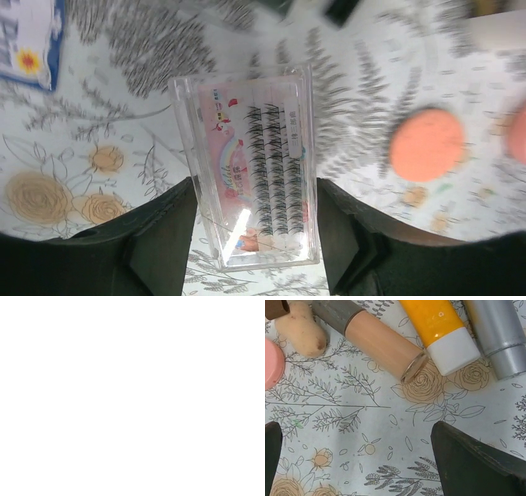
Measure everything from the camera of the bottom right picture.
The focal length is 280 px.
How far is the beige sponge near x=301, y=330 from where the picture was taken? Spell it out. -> two hundred thirty-nine millimetres
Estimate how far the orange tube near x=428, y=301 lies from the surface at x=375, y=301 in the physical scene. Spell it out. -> fifty-seven millimetres
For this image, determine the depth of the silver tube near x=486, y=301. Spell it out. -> two hundred nineteen millimetres
